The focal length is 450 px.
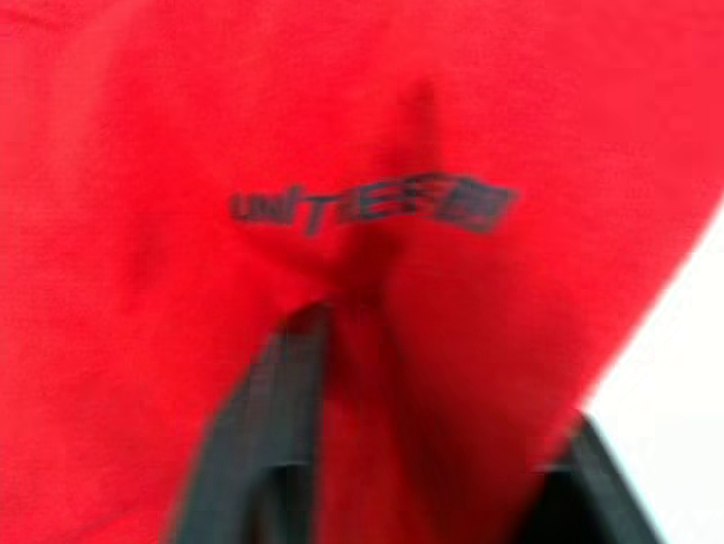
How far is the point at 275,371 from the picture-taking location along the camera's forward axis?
0.228 feet

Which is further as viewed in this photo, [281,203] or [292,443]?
[281,203]

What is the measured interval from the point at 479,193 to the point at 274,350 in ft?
0.13

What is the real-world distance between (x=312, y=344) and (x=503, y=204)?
0.04 metres

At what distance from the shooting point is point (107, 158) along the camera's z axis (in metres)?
0.09

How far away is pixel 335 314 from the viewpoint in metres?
0.09

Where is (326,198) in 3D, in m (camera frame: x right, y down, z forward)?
(-0.007, -0.014, 0.084)

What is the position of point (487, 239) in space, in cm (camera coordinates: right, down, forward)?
(1.7, -0.5, 6.2)

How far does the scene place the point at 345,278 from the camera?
3.45 inches

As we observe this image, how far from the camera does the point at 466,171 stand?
63 millimetres

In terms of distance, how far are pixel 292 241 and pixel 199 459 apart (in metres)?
0.04

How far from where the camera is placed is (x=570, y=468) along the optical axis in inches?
2.45

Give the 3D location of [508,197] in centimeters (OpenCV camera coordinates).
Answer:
(2.0, -1.0, 6.1)

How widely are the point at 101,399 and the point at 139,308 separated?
0.02 m

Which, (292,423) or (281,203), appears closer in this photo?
(292,423)

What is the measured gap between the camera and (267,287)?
0.10 metres

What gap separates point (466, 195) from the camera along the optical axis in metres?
0.06

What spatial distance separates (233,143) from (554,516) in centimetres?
8.3

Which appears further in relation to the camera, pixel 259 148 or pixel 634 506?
pixel 259 148

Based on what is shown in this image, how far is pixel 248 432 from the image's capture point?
62 mm
